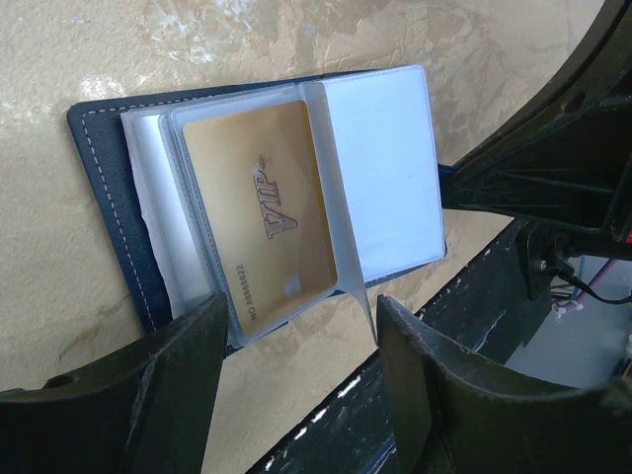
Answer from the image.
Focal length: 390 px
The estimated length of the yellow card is 81 millimetres.
